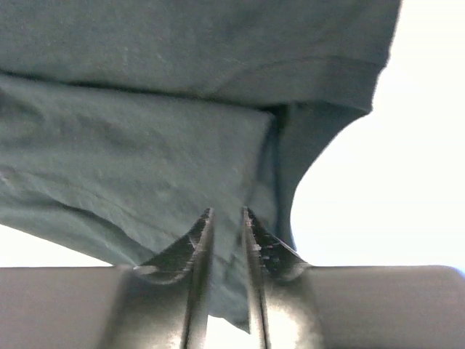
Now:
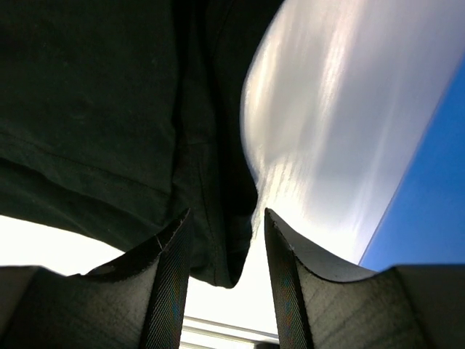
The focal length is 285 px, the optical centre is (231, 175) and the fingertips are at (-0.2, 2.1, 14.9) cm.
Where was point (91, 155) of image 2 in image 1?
[167, 223]
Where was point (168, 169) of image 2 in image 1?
[232, 245]
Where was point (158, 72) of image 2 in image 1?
[237, 176]
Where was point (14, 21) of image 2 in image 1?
[130, 127]
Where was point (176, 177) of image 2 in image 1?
[236, 251]
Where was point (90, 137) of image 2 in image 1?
[169, 211]
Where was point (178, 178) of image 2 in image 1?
[238, 252]
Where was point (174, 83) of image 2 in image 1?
[249, 186]
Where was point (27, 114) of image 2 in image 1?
[123, 188]
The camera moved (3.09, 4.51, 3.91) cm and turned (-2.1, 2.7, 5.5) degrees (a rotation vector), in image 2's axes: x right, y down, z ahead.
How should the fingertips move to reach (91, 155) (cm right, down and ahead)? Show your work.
Same point in image 1: (167, 223)
Lens distortion: small
With the camera's turn undone = (167, 223) rotated by (2.1, -2.7, -5.5) degrees = (158, 219)
Disparity in x = 158 - 91 = 67 px
Pixels from centre = 158 - 231 = -73 px
Depth = (focal length × move right - pixels from centre × move ahead) / disparity = (285 × 3.09 - (-73) × 3.91) / 67 = (880.65 - (-285.43)) / 67 = 1166.08 / 67 = 17.4 cm
Right of the camera = (x - centre x) × depth / focal length = (91 - 231) × 17.4 / 285 = -8.5 cm
Down from the camera = (y - centre y) × depth / focal length = (155 - 175) × 17.4 / 285 = -1.2 cm
From the fingertips = (right, down, depth) - fingertips = (-8.5, -1.2, 17.4) - (-0.2, 2.1, 14.9) = (-8.3, -3.3, 2.5) cm
Between the fingers? no
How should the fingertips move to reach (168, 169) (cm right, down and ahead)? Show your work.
Same point in image 1: (232, 245)
Lens distortion: small
With the camera's turn undone = (232, 245) rotated by (2.1, -2.7, -5.5) degrees = (225, 234)
Disparity in y = 234 - 169 = 65 px
Pixels from centre = 234 - 175 = 59 px
Depth = (focal length × move down - pixels from centre × move ahead) / disparity = (285 × 4.51 - 59 × 3.91) / 65 = (1285.35 - 230.69) / 65 = 1054.66 / 65 = 16.2 cm
Right of the camera = (x - centre x) × depth / focal length = (168 - 231) × 16.2 / 285 = -3.6 cm
Down from the camera = (y - centre y) × depth / focal length = (169 - 175) × 16.2 / 285 = -0.3 cm
From the fingertips = (right, down, depth) - fingertips = (-3.6, -0.3, 16.2) - (-0.2, 2.1, 14.9) = (-3.4, -2.4, 1.3) cm
Between the fingers? no
